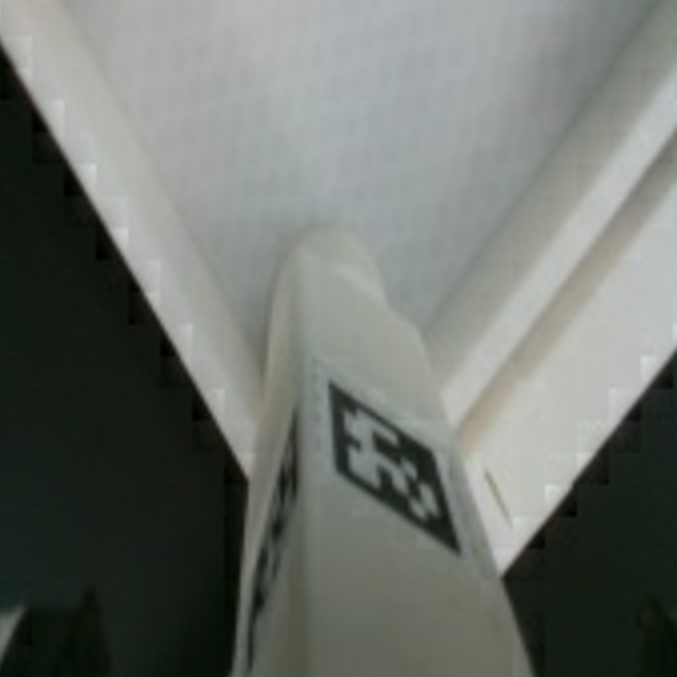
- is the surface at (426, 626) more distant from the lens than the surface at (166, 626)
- no
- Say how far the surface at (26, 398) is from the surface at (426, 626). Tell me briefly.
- Somewhere around 14.4 centimetres.
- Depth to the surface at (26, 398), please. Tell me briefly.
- The surface at (26, 398) sits about 17.9 centimetres away.
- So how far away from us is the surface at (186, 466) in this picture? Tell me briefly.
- Roughly 18.6 centimetres.
